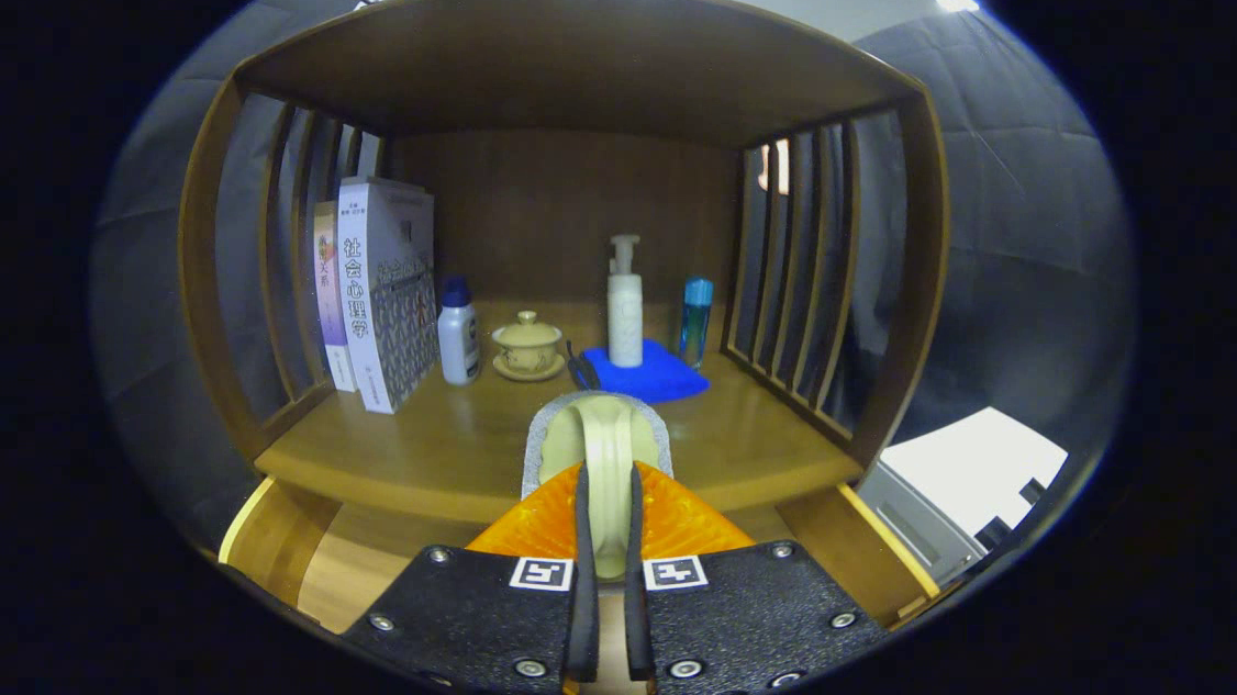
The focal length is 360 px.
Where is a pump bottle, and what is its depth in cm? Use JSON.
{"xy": [624, 305], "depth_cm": 42.7}
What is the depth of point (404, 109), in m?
0.299
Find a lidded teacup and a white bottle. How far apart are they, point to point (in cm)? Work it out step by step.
Lidded teacup: pixel (527, 346), depth: about 37.9 cm
White bottle: pixel (458, 335), depth: about 36.1 cm
Difference across the image: about 7.5 cm
Depth difference = 37.9 - 36.1 = 1.8 cm
Straight-line distance = sqrt(difference across the image^2 + depth difference^2) = sqrt(7.5^2 + 1.8^2) = 7.7 cm
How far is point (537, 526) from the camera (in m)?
0.085
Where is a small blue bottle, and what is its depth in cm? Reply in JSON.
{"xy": [697, 320], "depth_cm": 43.3}
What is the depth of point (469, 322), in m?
0.377
